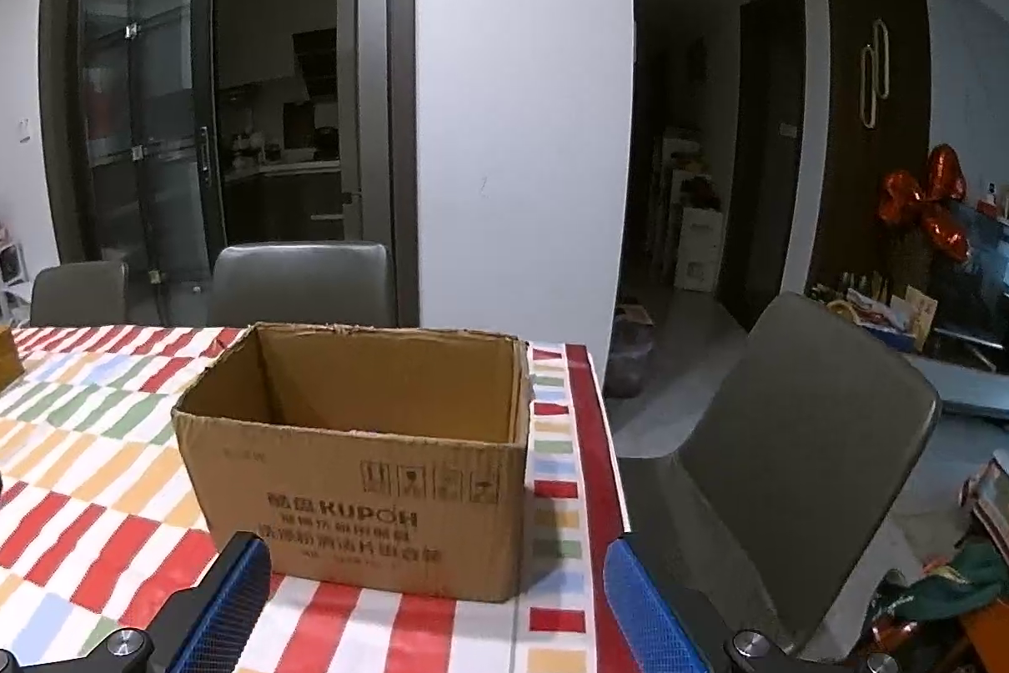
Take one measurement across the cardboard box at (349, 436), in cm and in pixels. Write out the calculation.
Physical size: about 19.7 cm
Edges: (341, 581), (356, 328)
Apparent size = sqrt((356 - 341)^2 + (581 - 328)^2) = 253 px
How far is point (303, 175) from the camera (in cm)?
324.3
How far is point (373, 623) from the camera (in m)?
0.34
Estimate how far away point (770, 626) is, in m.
0.54
